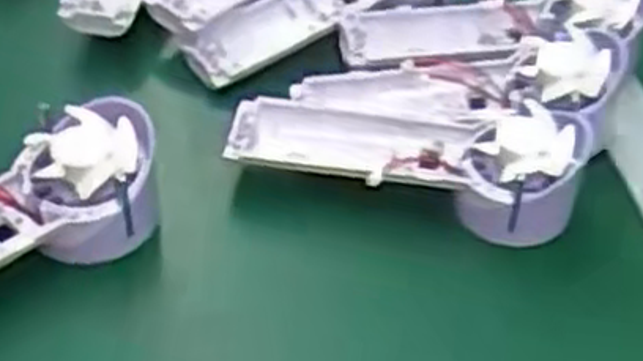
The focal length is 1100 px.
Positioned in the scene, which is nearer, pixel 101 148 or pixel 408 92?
pixel 101 148

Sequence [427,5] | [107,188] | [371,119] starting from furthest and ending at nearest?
1. [427,5]
2. [371,119]
3. [107,188]

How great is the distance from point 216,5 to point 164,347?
19.0 centimetres

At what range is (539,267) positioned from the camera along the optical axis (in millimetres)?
531

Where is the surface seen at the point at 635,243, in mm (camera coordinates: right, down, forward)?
(149, 30, 509)

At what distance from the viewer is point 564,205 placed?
52.8 cm

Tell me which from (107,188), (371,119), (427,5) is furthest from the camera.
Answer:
(427,5)

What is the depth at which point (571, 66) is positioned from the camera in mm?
552

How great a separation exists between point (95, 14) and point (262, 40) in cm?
9.1

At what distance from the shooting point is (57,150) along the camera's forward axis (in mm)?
506

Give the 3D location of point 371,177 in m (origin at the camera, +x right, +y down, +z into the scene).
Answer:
(0.024, -0.002, 0.521)

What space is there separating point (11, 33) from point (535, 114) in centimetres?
35.6

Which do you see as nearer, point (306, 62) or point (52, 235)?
point (52, 235)

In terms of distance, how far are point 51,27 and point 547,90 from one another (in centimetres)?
31.9

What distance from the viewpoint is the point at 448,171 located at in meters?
0.526

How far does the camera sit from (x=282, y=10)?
62.2cm

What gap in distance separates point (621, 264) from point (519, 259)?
0.052 m

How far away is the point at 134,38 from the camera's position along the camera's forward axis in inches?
24.54

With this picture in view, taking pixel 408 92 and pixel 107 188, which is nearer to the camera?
pixel 107 188

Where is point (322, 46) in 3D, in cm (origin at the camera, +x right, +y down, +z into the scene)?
(0.1, -7.3, 60.3)

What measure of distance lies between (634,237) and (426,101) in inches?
5.07

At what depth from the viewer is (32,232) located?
501mm

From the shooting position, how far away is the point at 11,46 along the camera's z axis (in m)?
0.719
